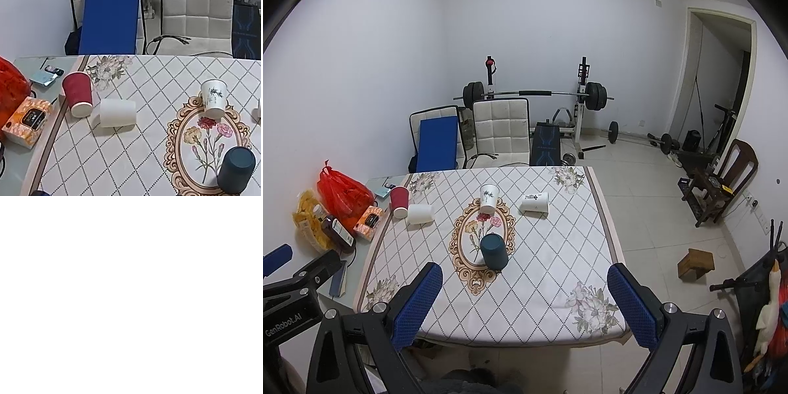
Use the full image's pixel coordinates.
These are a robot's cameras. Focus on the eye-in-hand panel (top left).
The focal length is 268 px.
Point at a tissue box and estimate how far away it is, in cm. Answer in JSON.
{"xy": [28, 120], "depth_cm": 66.2}
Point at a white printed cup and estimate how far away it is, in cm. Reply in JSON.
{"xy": [214, 97], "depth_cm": 67.7}
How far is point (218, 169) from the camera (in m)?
0.608
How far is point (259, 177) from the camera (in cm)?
58.5
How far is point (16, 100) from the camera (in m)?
0.709
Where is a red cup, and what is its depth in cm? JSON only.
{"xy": [77, 94], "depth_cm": 69.7}
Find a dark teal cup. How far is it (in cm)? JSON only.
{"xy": [236, 170], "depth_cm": 49.9}
